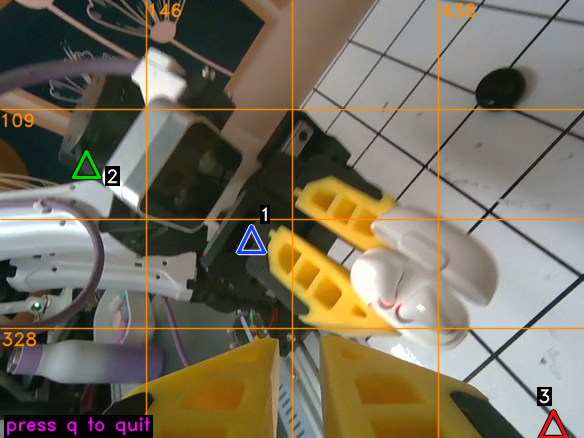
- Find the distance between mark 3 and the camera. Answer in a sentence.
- The camera is 284 millimeters from mark 3.
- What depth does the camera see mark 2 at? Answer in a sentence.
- It's 197 millimeters away.
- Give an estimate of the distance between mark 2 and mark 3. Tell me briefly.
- About 384 millimeters, straight-line.
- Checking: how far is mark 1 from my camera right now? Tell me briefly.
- 171 millimeters, roughly.
